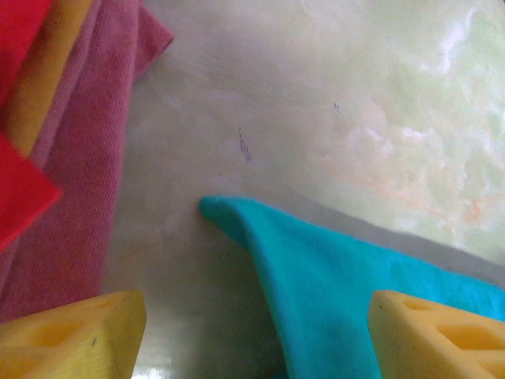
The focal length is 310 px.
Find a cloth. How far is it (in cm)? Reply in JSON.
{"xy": [53, 268], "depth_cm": 8.4}
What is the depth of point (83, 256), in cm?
8.9
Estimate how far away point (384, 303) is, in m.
0.084
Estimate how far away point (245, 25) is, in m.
0.114
